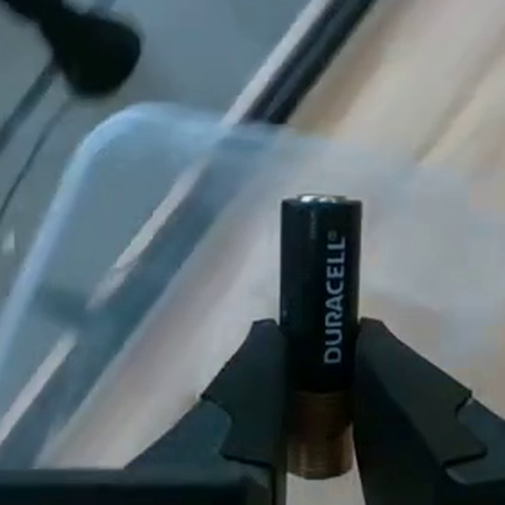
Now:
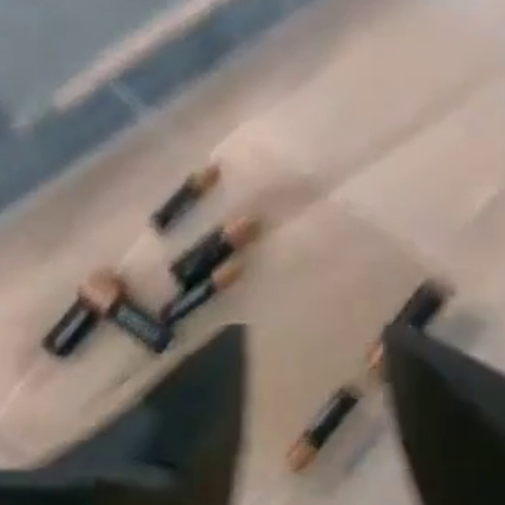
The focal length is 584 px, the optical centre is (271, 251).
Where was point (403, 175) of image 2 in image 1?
[388, 245]
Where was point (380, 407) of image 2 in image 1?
hidden
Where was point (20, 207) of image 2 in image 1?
[115, 366]
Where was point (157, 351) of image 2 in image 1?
hidden
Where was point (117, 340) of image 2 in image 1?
hidden
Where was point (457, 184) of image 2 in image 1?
[432, 237]
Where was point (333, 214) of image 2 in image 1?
hidden
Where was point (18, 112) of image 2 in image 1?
[94, 295]
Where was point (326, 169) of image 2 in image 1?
hidden
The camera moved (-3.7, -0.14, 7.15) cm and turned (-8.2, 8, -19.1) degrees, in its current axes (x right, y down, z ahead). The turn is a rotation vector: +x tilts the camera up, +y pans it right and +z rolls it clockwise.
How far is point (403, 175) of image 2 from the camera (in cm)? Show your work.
In image 1: (388, 245)
Lens distortion: small
Without the rotation = (388, 245) rotated by (8.2, -8, 19.1) degrees = (316, 188)
Parallax in x = 316 − 403 = -87 px
Pixels from centre = 316 − 271 = 45 px
Depth = (focal length × move right − pixels from centre × move ahead) / parallax = (584 × (-3.7) − 45 × 7.15) / (-87) = (-2160.8 − 321.75) / (-87) = -2482.55 / (-87) = 28.5 cm
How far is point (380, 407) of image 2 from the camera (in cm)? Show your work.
In image 1: hidden, so can't triangulate
Depth by eye ≈ 26.4 cm
